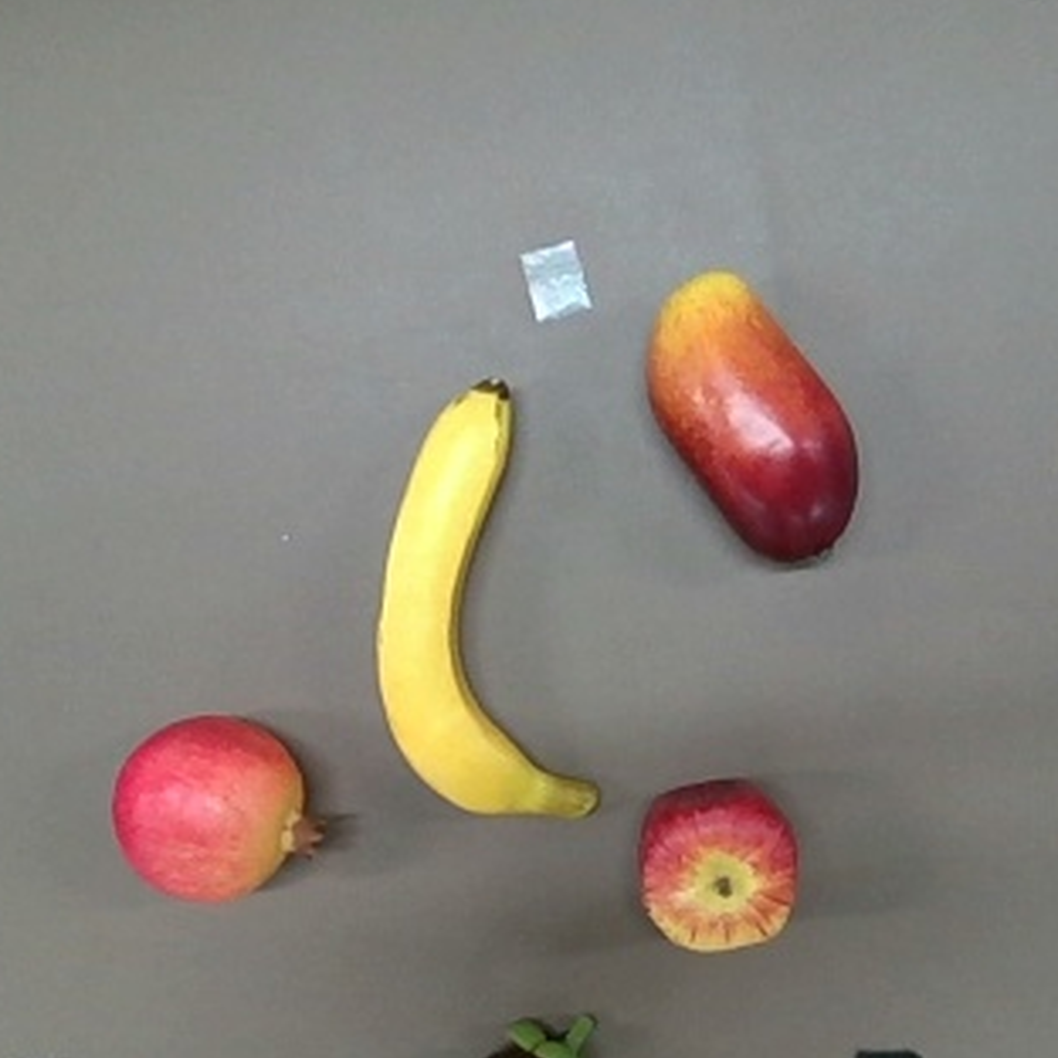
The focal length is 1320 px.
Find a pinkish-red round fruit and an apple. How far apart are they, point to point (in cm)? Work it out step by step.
Pinkish-red round fruit: at (215, 805), depth ≈ 52.9 cm
Apple: at (723, 863), depth ≈ 52.1 cm
Offset across the image ≈ 20.5 cm
Depth offset = 52.9 − 52.1 = 0.8 cm
Total distance = √(offset across the image² + depth offset²) = √(20.5² + 0.8²) = 20.5 cm
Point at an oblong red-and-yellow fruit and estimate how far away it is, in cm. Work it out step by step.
Location: (751, 418)
Edges: (666, 305), (839, 535)
Span in the image = √((839 − 666)² + (535 − 305)²) = 288 px
Actual span ≈ 11.5 cm
Depth = focal length × actual span / span in the image = 1320 × 11.5 / 288 = 52.7 cm
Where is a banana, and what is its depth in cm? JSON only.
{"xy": [439, 615], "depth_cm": 54.8}
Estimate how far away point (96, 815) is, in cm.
59.9
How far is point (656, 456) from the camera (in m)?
0.57
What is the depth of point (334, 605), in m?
0.58
